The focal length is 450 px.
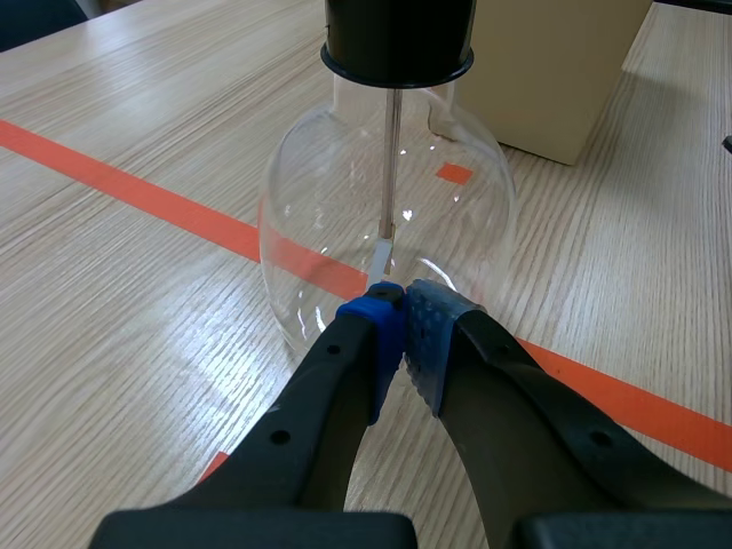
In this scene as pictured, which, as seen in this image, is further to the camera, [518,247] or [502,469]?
[518,247]

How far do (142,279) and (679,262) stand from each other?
0.893 feet

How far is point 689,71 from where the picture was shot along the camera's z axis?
1.266 ft

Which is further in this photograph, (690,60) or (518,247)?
(690,60)

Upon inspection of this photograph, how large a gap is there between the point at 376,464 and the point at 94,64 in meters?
0.388

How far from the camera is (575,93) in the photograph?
255mm

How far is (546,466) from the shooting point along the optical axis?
0.261 ft

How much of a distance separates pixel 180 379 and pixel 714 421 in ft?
0.700

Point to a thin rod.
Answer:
(391, 159)

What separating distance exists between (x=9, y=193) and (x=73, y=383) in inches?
5.72

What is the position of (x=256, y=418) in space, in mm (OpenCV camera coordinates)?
(-43, 51, 171)

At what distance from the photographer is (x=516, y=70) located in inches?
10.32

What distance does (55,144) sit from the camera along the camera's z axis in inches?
11.23

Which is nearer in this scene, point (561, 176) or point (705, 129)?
point (561, 176)

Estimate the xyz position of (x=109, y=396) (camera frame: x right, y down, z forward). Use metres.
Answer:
(-0.102, 0.044, 0.175)

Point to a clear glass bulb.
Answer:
(333,206)

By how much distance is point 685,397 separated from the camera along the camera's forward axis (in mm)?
182

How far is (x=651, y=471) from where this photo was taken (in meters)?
0.068

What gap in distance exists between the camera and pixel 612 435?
0.076 metres
